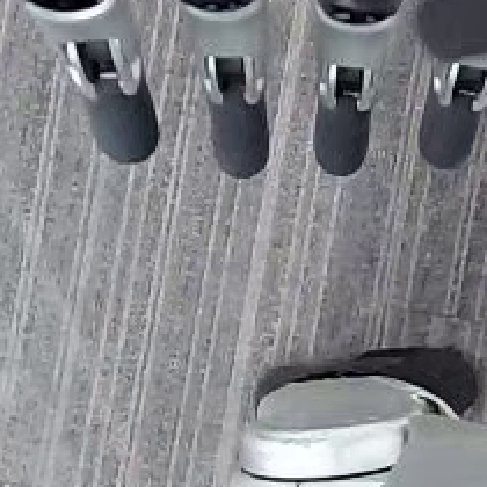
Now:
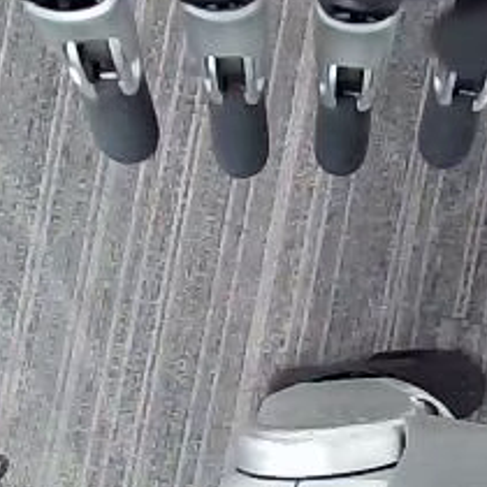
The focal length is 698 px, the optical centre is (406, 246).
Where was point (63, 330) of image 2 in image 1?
[58, 330]
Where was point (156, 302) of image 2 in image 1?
[147, 302]
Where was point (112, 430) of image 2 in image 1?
[105, 428]
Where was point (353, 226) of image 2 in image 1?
[341, 223]
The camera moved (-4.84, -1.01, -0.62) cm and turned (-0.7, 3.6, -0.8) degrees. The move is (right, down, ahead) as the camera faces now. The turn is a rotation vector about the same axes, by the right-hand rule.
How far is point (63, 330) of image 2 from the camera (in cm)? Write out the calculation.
Same point in image 1: (58, 330)
Lens distortion: small
With the camera's turn undone = (58, 330) rotated by (0.7, -3.6, 0.8) degrees = (1, 319)
Shift in x = 1 - 63 = -62 px
Pixels from centre = 1 - 406 = -405 px
Depth = (focal length * move right - pixels from centre * move ahead) / shift = (698 * (-4.84) - (-405) * (-0.62)) / (-62) = (-3378.32 - 251.1) / (-62) = -3629.42 / (-62) = 58.5 cm
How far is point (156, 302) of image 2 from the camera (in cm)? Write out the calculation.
Same point in image 1: (147, 302)
Lens distortion: small
With the camera's turn undone = (147, 302) rotated by (0.7, -3.6, 0.8) degrees = (95, 291)
Shift in x = 95 - 156 = -61 px
Pixels from centre = 95 - 406 = -311 px
Depth = (focal length * move right - pixels from centre * move ahead) / shift = (698 * (-4.84) - (-311) * (-0.62)) / (-61) = (-3378.32 - 192.82) / (-61) = -3571.14 / (-61) = 58.5 cm
